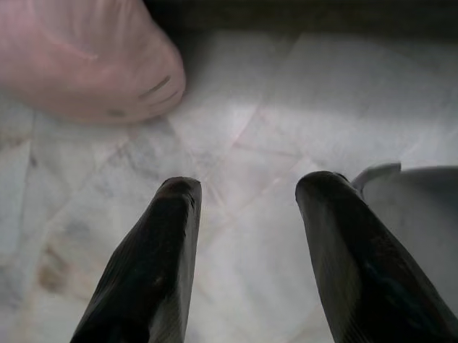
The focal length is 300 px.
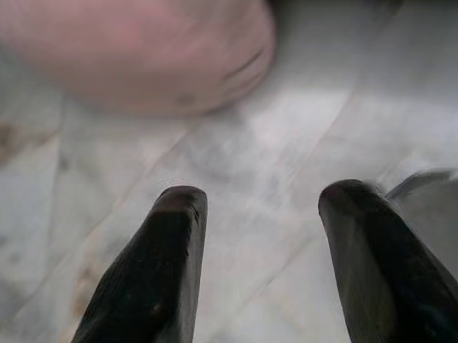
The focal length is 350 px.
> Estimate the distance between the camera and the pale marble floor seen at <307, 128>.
0.614 m
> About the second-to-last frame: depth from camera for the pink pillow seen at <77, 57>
0.419 m
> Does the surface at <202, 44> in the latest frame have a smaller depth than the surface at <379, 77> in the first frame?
yes
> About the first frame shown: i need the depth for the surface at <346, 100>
0.594 m
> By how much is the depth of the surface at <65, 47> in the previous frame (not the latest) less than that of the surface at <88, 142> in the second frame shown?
0.360 m
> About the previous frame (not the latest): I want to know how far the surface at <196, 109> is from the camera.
0.660 m
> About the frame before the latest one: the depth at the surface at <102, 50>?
0.421 m
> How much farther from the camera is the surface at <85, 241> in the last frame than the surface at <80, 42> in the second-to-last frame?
0.354 m
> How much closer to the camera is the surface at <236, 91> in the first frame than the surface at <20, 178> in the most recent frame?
0.179 m
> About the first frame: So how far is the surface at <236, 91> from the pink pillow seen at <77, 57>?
0.324 m
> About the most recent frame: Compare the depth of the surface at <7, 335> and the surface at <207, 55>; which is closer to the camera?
the surface at <207, 55>
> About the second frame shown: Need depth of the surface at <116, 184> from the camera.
0.725 m
